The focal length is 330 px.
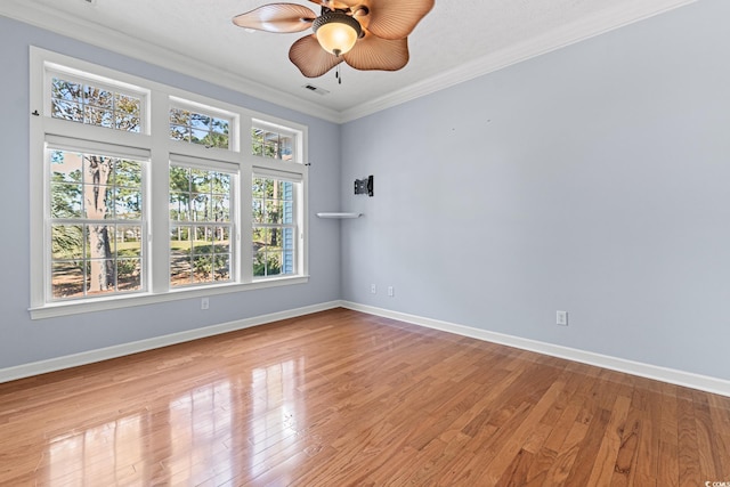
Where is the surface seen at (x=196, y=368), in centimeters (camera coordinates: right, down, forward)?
(-149, 111, 289)

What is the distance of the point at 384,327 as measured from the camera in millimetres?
4137

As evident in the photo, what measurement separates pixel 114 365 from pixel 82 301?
0.66m

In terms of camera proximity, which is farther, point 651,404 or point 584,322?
point 584,322

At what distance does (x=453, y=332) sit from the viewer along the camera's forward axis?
3898 millimetres

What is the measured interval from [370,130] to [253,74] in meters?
1.73

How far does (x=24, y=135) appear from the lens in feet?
8.94

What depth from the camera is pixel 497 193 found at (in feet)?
11.6

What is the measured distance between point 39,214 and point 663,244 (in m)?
5.21

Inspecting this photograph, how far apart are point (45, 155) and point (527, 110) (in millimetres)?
4534

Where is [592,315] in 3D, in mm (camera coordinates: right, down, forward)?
(2066, 652, 2957)

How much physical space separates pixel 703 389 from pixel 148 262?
5.01m

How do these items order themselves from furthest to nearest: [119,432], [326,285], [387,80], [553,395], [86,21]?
[326,285]
[387,80]
[86,21]
[553,395]
[119,432]

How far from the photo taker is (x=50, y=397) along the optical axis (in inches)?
94.2

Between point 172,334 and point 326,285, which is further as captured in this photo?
point 326,285

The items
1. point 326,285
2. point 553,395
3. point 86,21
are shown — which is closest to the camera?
point 553,395

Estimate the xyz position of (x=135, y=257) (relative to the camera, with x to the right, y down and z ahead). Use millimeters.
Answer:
(-2394, 143, 3393)

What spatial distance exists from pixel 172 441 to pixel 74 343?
6.22 ft

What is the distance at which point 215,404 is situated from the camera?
229 centimetres

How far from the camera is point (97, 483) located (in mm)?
1556

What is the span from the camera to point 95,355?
306cm

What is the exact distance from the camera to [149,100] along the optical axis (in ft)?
11.1

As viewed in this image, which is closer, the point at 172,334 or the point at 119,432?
the point at 119,432
